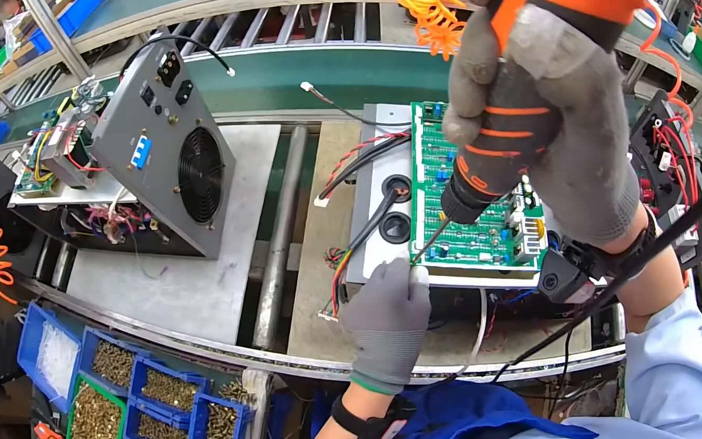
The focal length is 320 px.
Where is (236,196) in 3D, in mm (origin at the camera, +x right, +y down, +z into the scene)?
(-280, -54, 756)

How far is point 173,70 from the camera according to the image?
1.502 feet

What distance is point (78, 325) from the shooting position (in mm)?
577

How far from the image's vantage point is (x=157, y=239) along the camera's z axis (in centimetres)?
70.5

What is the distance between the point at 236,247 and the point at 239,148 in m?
0.283

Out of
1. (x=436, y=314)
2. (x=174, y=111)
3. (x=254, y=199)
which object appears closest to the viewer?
(x=174, y=111)

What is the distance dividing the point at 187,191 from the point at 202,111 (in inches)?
6.76

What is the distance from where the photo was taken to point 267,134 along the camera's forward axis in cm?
84.1

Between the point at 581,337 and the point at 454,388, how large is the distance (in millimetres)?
371

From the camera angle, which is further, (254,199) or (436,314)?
(254,199)

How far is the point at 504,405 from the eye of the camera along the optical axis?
1.265 feet

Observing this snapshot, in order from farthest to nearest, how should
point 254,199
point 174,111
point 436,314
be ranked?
point 254,199 > point 436,314 > point 174,111

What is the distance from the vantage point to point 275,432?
0.656 m

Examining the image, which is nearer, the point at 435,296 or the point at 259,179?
the point at 435,296

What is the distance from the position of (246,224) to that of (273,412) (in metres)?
0.471

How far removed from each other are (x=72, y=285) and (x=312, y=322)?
722 mm

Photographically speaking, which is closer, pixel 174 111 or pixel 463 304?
pixel 174 111

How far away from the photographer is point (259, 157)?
0.813 m

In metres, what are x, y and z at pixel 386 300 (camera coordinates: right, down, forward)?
(0.034, 0.077, 0.301)

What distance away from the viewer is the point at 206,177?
63.0 cm

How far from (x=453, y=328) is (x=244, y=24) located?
1.896 metres

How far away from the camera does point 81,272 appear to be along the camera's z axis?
2.206 feet

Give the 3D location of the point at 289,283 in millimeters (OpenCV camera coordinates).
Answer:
(-140, 148, 721)
